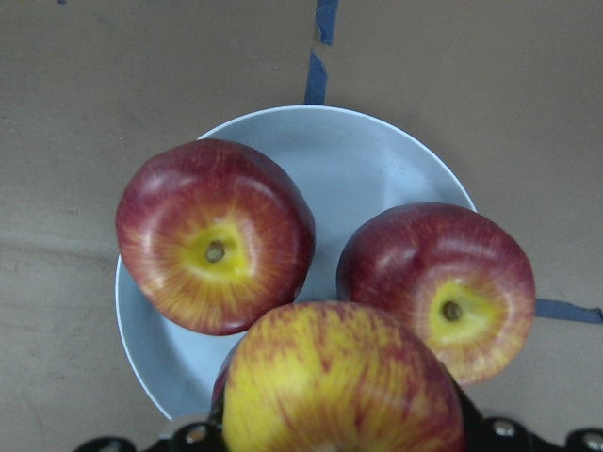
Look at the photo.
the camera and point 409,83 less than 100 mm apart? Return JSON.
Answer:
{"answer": false}
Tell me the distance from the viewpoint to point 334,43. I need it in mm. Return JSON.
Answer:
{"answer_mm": 216}
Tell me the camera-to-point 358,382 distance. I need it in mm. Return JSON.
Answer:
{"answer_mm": 104}
